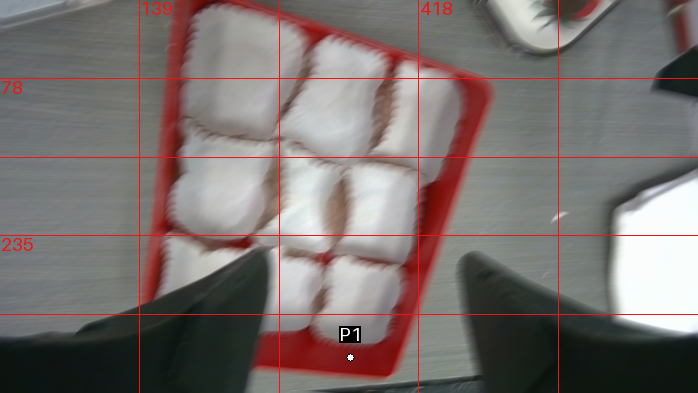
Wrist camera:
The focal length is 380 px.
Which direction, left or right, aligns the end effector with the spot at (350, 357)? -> left
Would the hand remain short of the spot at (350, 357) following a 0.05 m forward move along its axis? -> No
